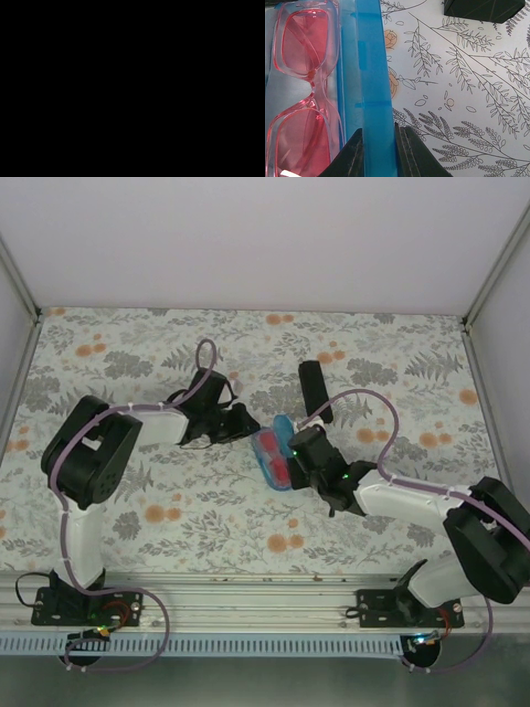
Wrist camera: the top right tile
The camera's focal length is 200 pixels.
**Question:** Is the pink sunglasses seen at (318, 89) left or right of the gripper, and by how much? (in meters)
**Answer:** Left: 0.040 meters.

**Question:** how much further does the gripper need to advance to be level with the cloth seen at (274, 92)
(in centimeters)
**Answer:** Approximately 2.6 centimeters.

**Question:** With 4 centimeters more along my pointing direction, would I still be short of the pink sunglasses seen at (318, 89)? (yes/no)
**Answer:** No.

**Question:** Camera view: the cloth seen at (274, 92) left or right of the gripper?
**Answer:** Left.

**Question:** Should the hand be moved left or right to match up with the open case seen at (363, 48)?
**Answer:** Left.

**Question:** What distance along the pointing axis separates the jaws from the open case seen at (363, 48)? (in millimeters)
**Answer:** Approximately 10 millimeters.

